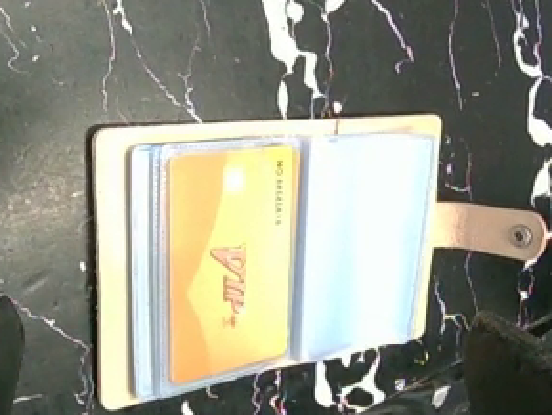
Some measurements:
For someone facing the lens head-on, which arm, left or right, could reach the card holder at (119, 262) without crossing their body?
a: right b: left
a
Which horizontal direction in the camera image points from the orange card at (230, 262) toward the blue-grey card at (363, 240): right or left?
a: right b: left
a
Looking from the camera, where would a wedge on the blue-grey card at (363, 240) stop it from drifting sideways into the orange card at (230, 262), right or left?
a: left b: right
a
